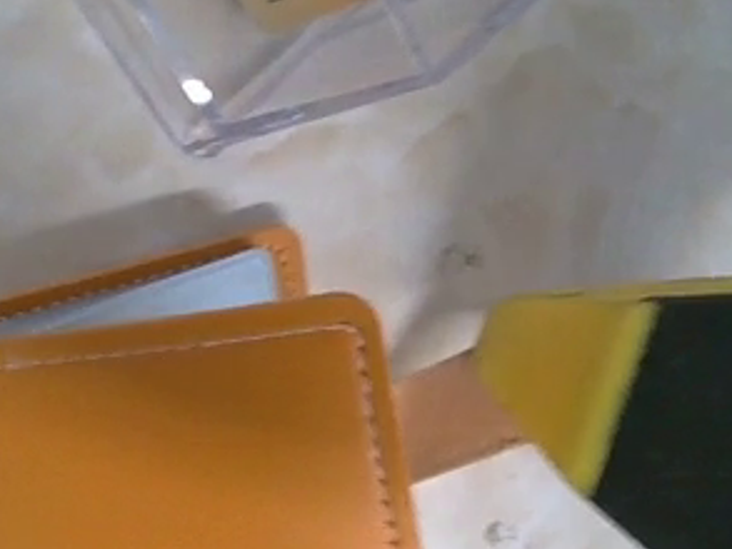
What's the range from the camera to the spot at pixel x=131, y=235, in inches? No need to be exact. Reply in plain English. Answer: The distance between the lens and the spot at pixel x=131, y=235 is 7 in.
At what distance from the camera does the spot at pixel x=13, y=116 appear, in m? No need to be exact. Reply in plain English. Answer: The z-distance from the camera to the spot at pixel x=13, y=116 is 0.15 m.
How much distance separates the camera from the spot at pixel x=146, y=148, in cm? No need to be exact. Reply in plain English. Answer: In this image, the depth of the spot at pixel x=146, y=148 is roughly 17 cm.
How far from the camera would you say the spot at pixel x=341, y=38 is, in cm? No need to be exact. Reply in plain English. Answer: Measured from the camera, the spot at pixel x=341, y=38 is 19 cm away.
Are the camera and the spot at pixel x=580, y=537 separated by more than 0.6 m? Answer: No.
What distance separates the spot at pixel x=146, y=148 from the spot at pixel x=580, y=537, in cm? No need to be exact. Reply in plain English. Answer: distance from the spot at pixel x=146, y=148 to the spot at pixel x=580, y=537 is roughly 16 cm
